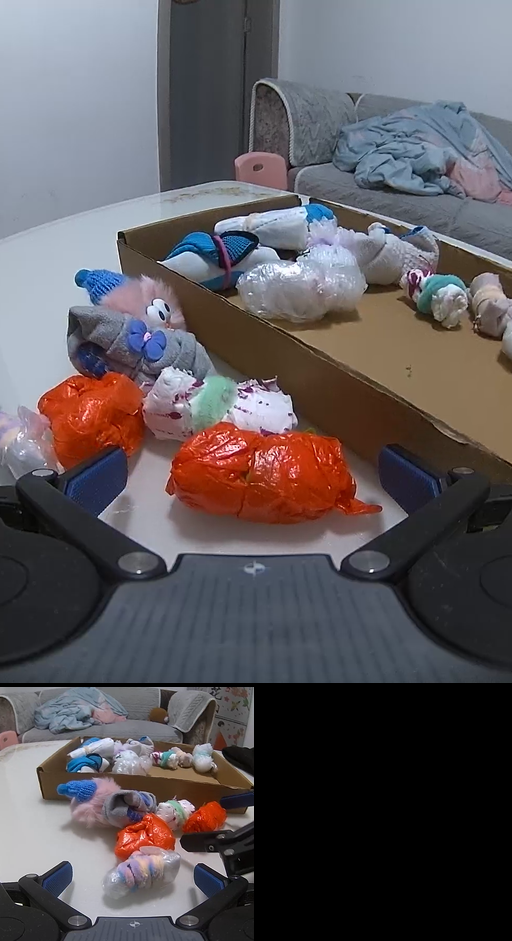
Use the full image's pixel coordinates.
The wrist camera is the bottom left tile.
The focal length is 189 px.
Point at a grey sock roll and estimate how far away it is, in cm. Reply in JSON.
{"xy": [127, 807], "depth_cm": 17.6}
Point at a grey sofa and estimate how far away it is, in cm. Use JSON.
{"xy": [109, 732], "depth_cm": 120.3}
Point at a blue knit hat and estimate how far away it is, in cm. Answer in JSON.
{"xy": [87, 799], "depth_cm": 19.4}
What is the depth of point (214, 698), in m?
1.027
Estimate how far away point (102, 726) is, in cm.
127.5
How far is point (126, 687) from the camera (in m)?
1.477
